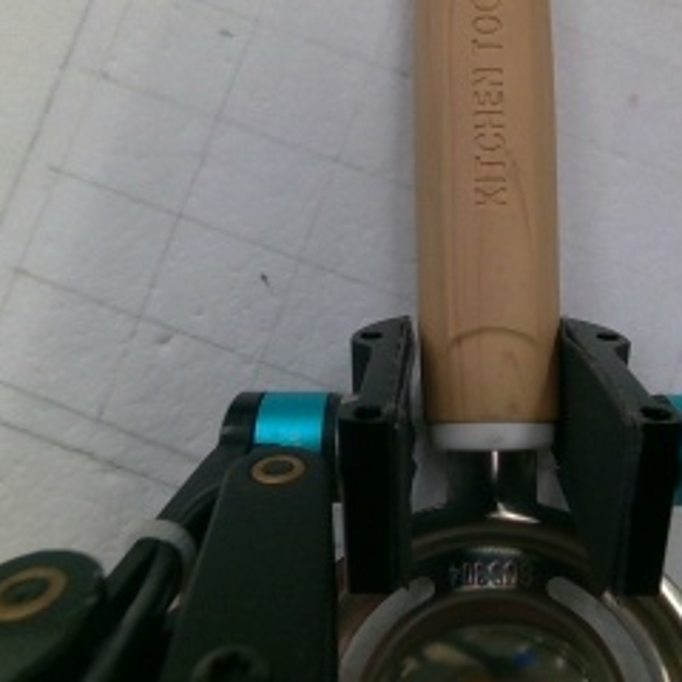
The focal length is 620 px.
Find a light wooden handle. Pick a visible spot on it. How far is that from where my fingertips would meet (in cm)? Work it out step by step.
Where the fingertips would meet: pixel (475, 381), depth ≈ 11.4 cm
Light wooden handle: pixel (484, 41), depth ≈ 8.7 cm
Ahead = object depth - fingertip depth = 8.7 - 11.4 = -2.7 cm
Right of the fingertips ≈ -0.1 cm
Down from the fingertips ≈ -5.0 cm
Straight-line distance = sqrt(ahead^2 + right^2 + down^2) = sqrt((-2.7)^2 + (-0.1)^2 + (-5.0)^2) = 5.7 cm
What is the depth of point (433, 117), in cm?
8.8
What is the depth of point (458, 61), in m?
0.09
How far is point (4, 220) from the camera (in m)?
0.11
